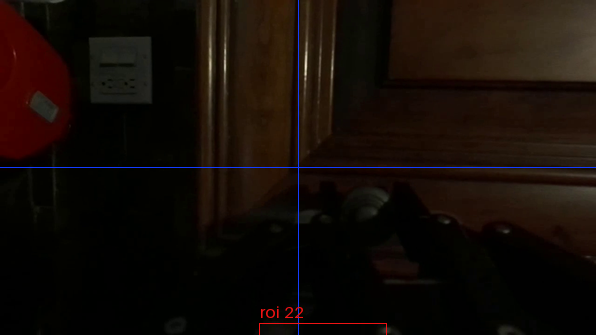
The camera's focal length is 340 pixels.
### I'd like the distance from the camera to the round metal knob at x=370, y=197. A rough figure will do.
about 155 mm

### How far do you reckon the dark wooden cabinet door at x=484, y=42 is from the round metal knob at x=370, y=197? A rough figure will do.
about 93 mm

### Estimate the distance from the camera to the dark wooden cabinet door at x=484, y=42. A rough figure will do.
about 163 mm

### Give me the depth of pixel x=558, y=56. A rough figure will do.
about 160 mm

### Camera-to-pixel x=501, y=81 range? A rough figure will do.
about 165 mm

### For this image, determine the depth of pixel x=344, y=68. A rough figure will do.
about 179 mm

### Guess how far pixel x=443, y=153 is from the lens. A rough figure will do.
about 174 mm

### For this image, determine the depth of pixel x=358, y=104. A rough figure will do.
about 180 mm

